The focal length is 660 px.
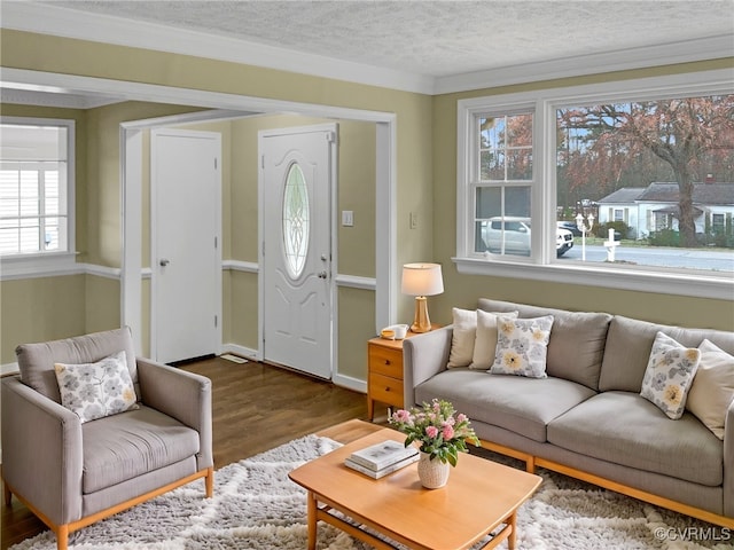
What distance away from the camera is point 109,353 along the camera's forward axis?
11.8 feet

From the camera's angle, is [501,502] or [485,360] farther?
[485,360]

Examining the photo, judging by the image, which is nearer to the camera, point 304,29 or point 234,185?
point 304,29

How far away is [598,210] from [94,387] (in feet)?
10.8

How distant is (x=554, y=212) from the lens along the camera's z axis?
182 inches

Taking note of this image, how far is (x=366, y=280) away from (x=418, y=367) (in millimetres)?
1197

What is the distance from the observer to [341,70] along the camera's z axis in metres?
4.38

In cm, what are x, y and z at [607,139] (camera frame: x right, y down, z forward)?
(158, -89, 435)

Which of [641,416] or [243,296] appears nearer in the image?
[641,416]

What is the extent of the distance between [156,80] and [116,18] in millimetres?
349

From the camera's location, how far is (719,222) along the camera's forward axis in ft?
12.9

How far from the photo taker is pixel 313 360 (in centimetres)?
571

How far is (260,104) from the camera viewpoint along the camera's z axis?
155 inches

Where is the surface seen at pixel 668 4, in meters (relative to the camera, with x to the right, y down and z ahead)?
(1.38, -1.25, 3.05)

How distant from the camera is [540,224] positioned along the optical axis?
4.62 metres

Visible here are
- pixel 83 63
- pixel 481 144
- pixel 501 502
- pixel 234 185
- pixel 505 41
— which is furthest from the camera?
pixel 234 185

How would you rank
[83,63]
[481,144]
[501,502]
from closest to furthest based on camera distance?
[501,502]
[83,63]
[481,144]

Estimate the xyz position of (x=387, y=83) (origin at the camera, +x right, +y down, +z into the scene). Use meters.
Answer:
(0.14, -1.37, 4.73)

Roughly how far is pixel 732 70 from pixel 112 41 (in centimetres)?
332

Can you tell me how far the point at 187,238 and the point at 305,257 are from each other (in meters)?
1.21

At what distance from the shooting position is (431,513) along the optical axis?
101 inches

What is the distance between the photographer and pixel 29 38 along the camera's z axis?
3.03 m

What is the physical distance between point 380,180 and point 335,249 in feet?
2.55
